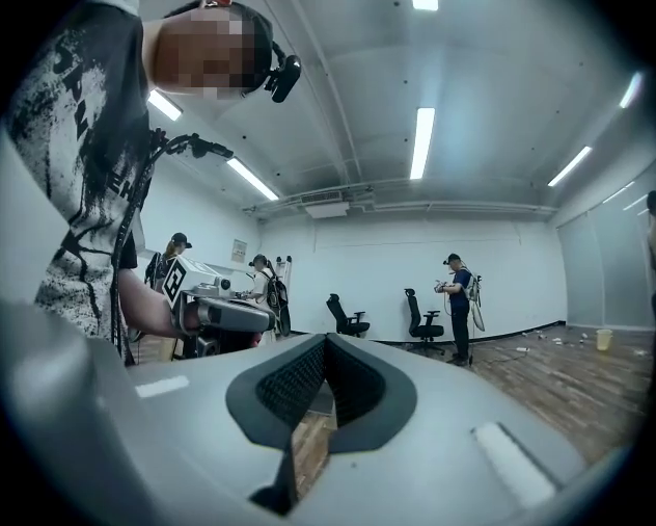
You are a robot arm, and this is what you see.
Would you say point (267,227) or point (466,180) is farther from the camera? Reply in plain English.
Point (267,227) is deeper.
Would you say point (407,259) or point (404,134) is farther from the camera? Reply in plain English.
Point (407,259) is deeper.
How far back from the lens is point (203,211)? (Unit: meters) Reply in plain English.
2.78 meters or so.
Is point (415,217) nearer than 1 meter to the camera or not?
Nope
